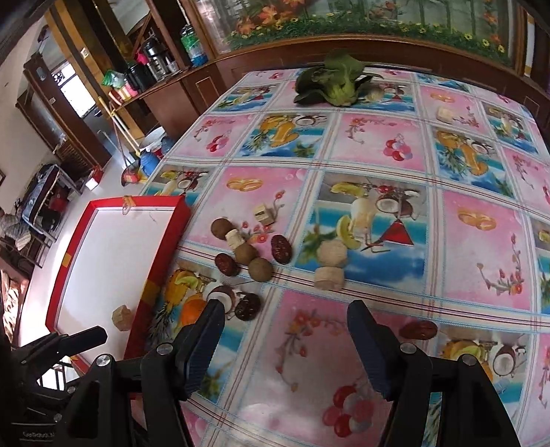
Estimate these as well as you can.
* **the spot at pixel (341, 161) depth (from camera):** 272 millimeters
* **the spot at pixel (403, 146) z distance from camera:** 262 millimeters
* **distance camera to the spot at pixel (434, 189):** 213 millimeters
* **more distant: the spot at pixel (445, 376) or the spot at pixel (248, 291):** the spot at pixel (248, 291)
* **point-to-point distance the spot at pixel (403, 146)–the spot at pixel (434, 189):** 82 millimeters
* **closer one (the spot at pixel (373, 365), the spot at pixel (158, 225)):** the spot at pixel (373, 365)
